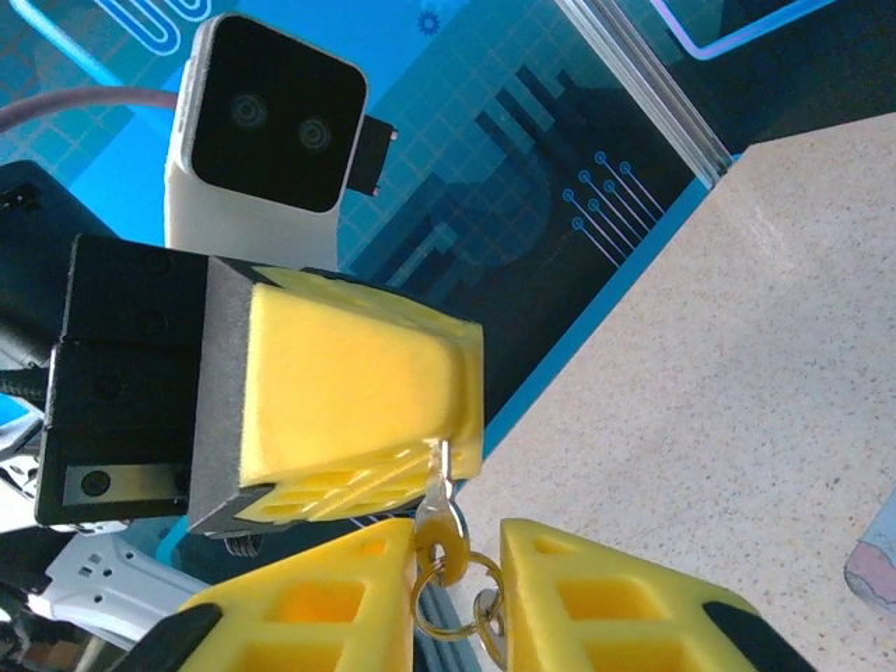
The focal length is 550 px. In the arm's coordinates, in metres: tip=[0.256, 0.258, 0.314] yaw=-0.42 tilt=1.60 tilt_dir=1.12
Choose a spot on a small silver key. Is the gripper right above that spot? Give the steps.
Small silver key: at (445, 521)
Spot straight below the gripper: (458, 545)
Offset right in the image ≈ 0.004 m
Offset up in the image ≈ -0.002 m
Image right, in the arm's axes = (cos(yaw), sin(yaw)) = (cos(-0.42), sin(-0.42)) = (0.913, -0.408)
Image up, in the arm's axes = (-sin(yaw), cos(yaw)) = (0.408, 0.913)
Move = offset right × image right + offset up × image up = 0.004 × (0.913, -0.408) + (-0.002) × (0.408, 0.913) = (0.003, -0.003) m
Target = tip + move = (0.256, 0.258) + (0.003, -0.003) = (0.259, 0.255) m
Distance to move = √(0.003² + (-0.003)²) = 0.004 m
Lined up (within 0.02 m)? 0.004 < 0.02, so yes
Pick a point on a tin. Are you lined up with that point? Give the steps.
Tin: at (875, 560)
Spot straight below the gripper: (458, 545)
Offset right in the image ≈ 0.052 m
Offset up in the image ≈ 0.119 m, ignoring height (the point only appears below the landing spot because of the viewpoint)
Image right, in the arm's axes = (cos(yaw), sin(yaw)) = (cos(-0.42), sin(-0.42)) = (0.913, -0.408)
Image up, in the arm's axes = (-sin(yaw), cos(yaw)) = (0.408, 0.913)
Move = offset right × image right + offset up × image up = 0.052 × (0.913, -0.408) + 0.119 × (0.408, 0.913) = (0.096, 0.087) m
Target = tip + move = (0.256, 0.258) + (0.096, 0.087) = (0.352, 0.345) m
Distance to move = √(0.096² + 0.087²) = 0.130 m
Lined up (within 0.02 m)? 0.130 ≥ 0.02, so no
